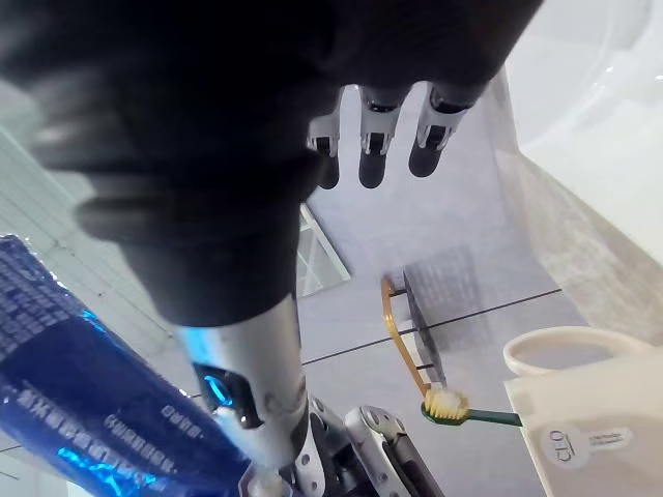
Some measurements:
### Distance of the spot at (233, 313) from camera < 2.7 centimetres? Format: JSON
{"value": false}

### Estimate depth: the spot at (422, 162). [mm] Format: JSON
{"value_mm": 158}

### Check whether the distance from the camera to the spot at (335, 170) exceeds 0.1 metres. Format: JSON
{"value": true}

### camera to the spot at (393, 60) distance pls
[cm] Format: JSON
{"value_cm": 6.2}

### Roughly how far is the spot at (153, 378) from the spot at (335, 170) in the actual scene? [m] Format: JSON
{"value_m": 0.135}

